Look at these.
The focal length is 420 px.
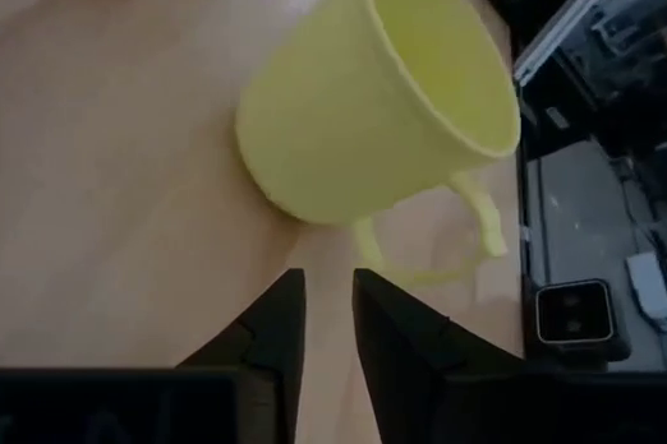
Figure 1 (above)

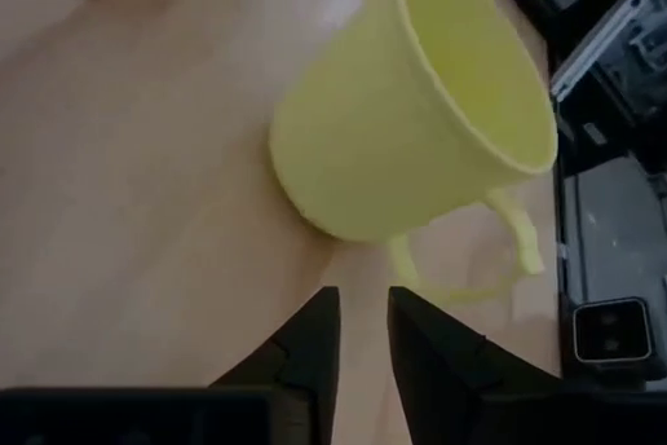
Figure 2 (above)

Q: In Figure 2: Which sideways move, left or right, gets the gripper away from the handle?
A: left
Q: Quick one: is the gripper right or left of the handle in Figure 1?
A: left
